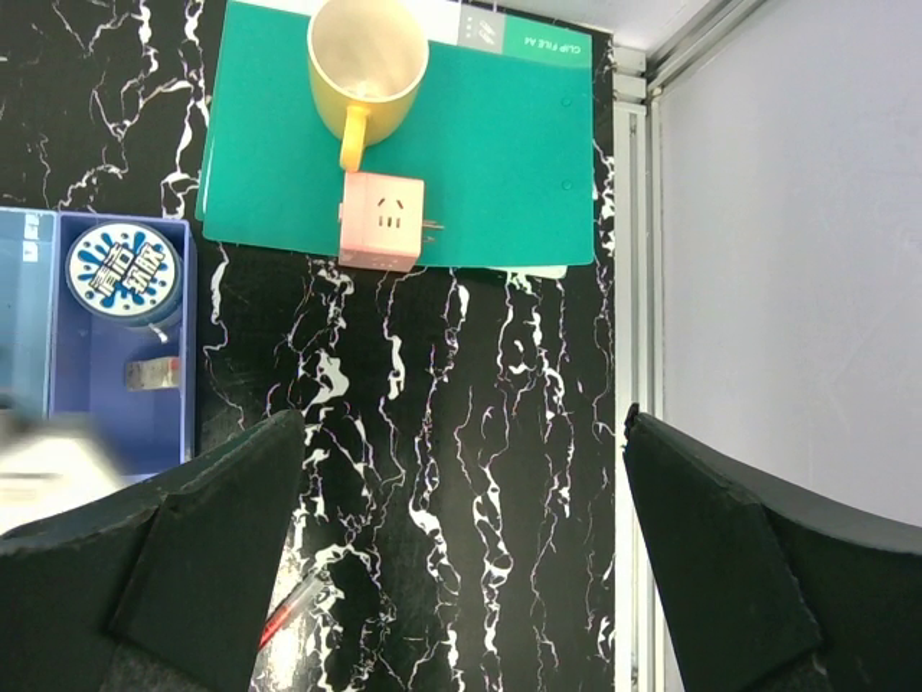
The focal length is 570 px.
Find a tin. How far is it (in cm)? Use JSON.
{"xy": [123, 271], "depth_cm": 35.1}
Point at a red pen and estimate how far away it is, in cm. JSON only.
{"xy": [296, 606], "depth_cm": 42.8}
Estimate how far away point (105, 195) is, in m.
0.419
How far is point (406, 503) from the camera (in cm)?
46.4
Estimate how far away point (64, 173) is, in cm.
41.2
